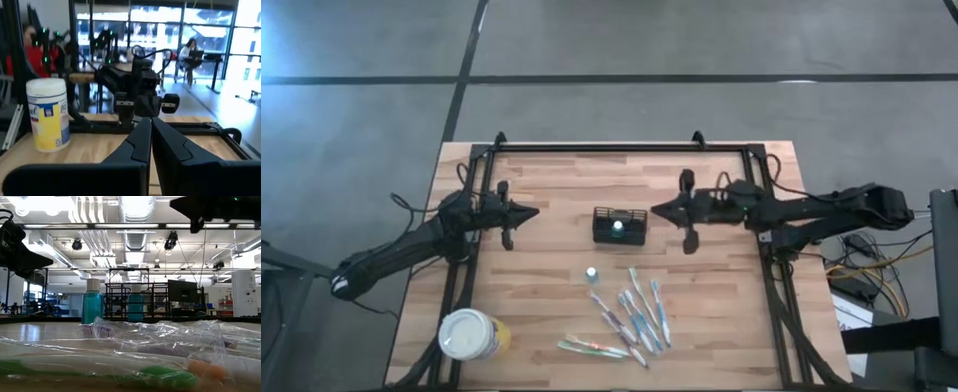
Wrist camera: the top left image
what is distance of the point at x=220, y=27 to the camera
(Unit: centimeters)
416.2
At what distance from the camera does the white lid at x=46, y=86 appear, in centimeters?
49.7
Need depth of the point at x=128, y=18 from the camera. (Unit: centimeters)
402.0
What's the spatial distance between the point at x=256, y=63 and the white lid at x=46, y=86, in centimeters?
520.8
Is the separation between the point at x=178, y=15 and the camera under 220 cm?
No
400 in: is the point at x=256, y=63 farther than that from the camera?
No
